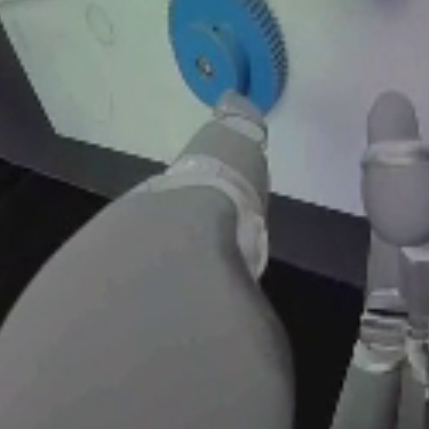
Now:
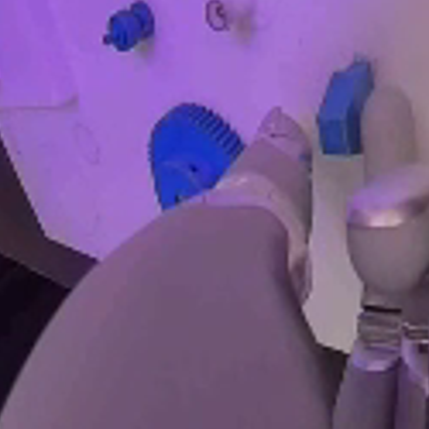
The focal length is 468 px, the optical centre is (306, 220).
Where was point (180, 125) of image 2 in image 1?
out of view
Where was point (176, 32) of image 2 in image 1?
out of view
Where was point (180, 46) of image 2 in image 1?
out of view
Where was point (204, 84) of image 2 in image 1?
out of view
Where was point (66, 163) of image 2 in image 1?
[78, 48]
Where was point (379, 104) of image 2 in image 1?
out of view
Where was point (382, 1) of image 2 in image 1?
out of view
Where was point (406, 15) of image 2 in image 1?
out of view
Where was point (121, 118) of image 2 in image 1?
out of view
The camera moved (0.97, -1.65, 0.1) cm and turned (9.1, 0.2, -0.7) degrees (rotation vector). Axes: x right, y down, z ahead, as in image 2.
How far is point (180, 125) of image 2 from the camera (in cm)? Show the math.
In image 1: out of view, so can't triangulate
Depth by eye ≈ 19.0 cm
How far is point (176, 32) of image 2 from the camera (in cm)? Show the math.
In image 1: out of view, so can't triangulate
Depth by eye ≈ 18.0 cm
